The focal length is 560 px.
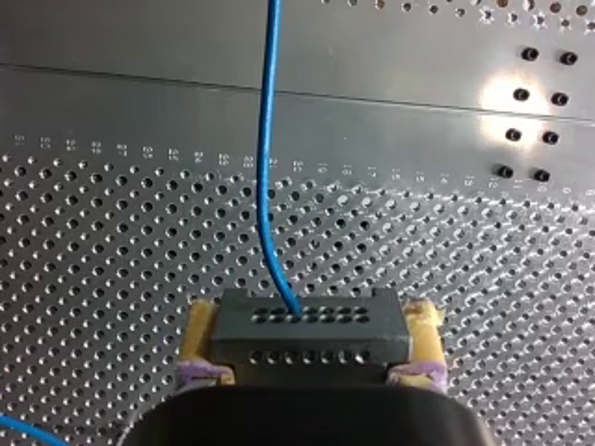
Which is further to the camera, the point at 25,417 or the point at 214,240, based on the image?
the point at 25,417

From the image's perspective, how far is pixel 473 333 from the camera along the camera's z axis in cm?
49.4

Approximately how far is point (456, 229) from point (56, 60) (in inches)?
13.40

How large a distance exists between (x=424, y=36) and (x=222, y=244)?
0.228 metres

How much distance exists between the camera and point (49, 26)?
0.422m

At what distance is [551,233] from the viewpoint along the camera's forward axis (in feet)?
1.528

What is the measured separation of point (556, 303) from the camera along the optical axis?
0.483 metres

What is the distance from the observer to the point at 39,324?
49.0 cm

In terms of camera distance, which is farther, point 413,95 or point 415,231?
point 415,231

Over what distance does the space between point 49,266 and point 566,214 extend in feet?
1.424

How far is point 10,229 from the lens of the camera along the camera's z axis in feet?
1.530

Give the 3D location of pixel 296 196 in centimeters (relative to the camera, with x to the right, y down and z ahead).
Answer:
(-0.1, -2.2, 46.2)

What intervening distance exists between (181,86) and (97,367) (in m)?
0.259

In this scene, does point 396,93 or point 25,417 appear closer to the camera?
point 396,93

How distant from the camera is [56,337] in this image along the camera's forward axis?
0.493 meters

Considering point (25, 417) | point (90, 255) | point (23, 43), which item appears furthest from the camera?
point (25, 417)

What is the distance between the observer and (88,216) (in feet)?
1.517

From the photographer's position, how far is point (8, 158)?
45.1cm

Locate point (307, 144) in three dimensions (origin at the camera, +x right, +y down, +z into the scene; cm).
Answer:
(0.8, -6.3, 44.5)

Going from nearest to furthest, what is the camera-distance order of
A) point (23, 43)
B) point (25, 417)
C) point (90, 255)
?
point (23, 43) → point (90, 255) → point (25, 417)

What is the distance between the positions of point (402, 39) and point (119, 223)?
0.876 feet

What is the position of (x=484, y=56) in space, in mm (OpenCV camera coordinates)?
(141, -126, 427)

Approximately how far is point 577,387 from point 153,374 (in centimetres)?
38.6
